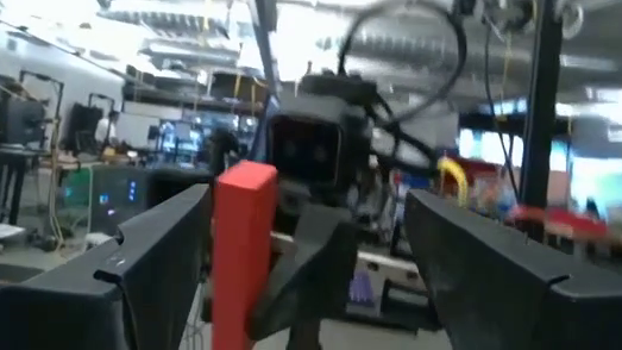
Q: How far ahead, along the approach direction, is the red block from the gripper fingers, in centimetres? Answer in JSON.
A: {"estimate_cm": 2.2}
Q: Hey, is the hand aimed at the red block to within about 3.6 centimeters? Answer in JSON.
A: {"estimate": true}
